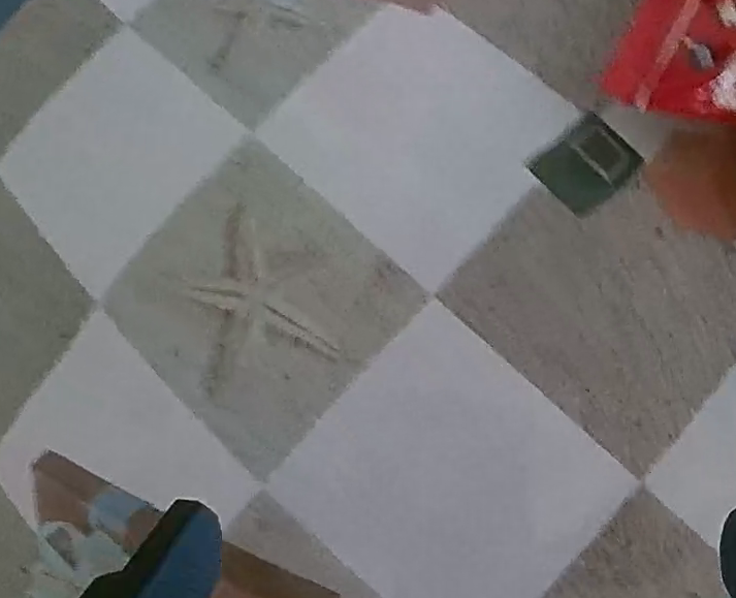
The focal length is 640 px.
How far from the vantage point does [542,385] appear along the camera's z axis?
14.3cm

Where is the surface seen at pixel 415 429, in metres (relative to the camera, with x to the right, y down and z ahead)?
(0.011, 0.030, 0.145)

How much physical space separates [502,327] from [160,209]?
0.314 feet

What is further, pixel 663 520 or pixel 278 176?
pixel 278 176

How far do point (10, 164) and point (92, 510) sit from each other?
4.30 inches

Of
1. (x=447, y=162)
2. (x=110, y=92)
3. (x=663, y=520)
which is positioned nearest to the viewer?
(x=663, y=520)

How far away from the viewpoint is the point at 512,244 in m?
0.15

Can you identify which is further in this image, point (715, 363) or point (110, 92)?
point (110, 92)

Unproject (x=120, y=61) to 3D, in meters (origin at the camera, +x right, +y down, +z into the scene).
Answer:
(-0.079, -0.074, 0.178)

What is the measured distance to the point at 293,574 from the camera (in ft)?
0.47

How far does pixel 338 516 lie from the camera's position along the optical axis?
0.472ft

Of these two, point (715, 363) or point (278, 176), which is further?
point (278, 176)

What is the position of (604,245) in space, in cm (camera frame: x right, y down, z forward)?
(5.7, -1.3, 14.6)

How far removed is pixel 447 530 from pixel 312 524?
32mm

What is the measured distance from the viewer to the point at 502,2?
16.3cm

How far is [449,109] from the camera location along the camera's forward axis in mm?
159

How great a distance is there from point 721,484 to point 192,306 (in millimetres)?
139

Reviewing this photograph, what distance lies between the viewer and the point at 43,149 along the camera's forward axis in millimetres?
177

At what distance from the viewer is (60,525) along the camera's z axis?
6.06 inches

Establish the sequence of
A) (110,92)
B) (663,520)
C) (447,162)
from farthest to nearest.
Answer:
1. (110,92)
2. (447,162)
3. (663,520)

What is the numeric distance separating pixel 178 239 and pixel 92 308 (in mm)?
31

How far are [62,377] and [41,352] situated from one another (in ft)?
0.04

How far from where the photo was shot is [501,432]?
0.14 m
